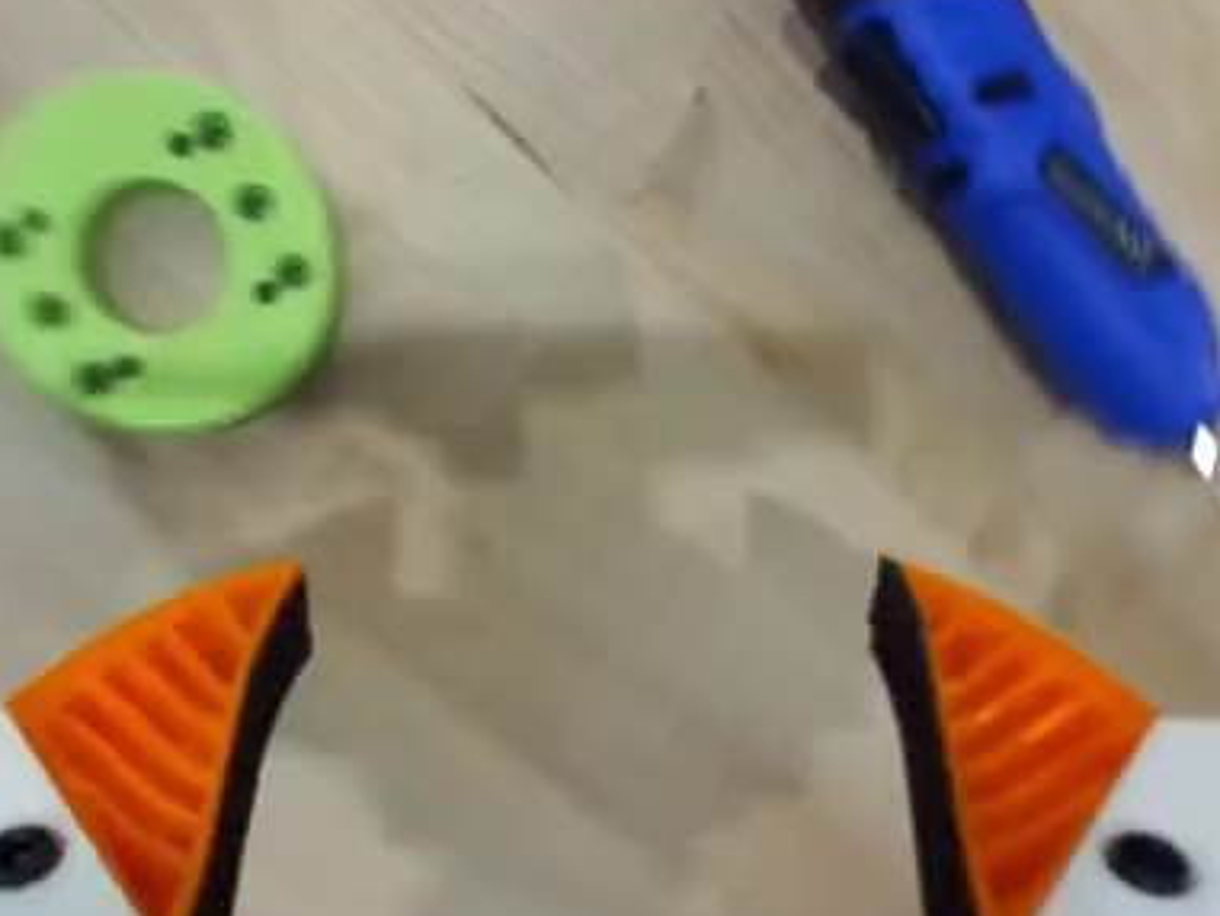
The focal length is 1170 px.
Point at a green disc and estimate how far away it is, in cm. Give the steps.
Pixel: (148, 248)
Edges: (148, 78), (148, 427)
Size in the image = 427 - 78 = 349 px
Actual size ~ 8.5 cm
Distance from the camera = focal length * actual size / size in the image = 1170 * 8.5 / 349 = 28.5 cm
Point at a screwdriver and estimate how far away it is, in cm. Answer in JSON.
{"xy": [1023, 190], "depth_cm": 30.4}
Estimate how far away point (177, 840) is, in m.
0.16
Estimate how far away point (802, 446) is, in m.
0.35
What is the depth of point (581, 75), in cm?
32.3
